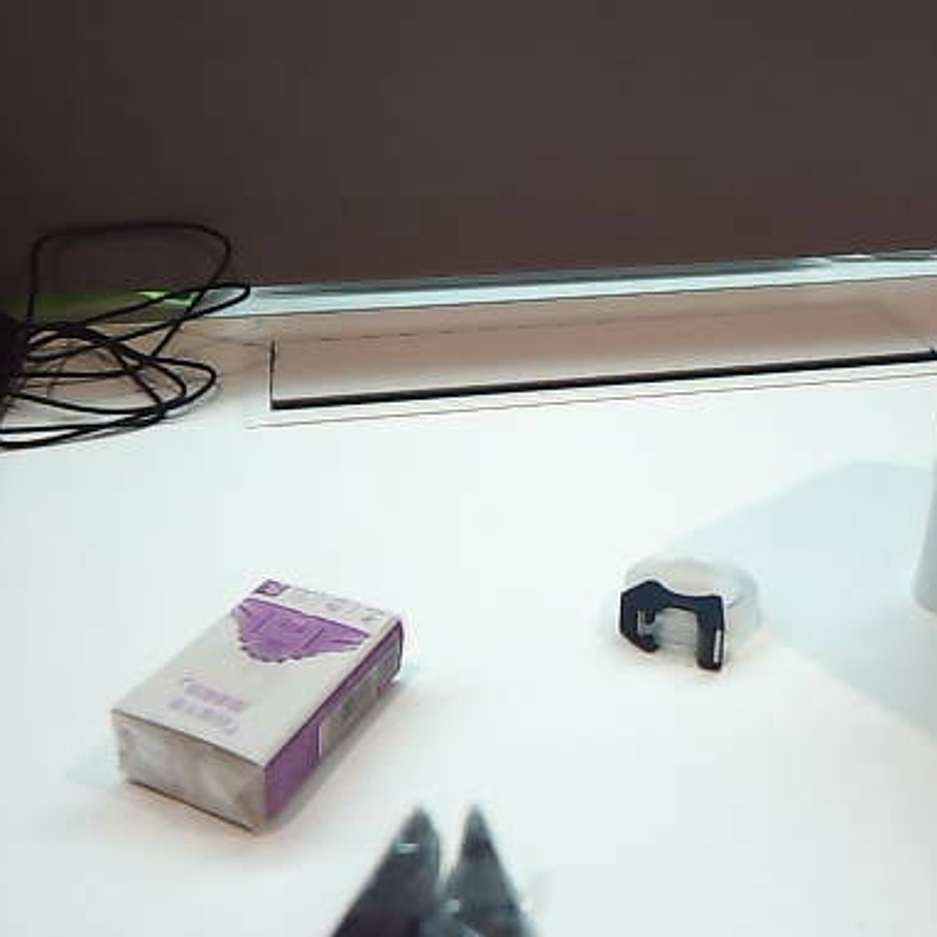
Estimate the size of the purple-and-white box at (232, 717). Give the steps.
Real size ≈ 7.8 cm
Edge pixels: (165, 794), (339, 598)
Size in pixels = √((339 - 165)² + (794 - 598)²) = 262 px
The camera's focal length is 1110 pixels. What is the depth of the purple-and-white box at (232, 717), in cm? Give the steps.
Depth = focal length × real size / size in pixels = 1110 × 7.8 / 262 = 33.0 cm
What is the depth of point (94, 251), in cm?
64.1
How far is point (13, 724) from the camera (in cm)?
35.7
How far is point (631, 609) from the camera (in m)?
0.392
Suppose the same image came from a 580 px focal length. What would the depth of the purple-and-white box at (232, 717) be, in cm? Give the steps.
Depth = focal length × real size / size in pixels = 580 × 7.8 / 262 = 17.3 cm
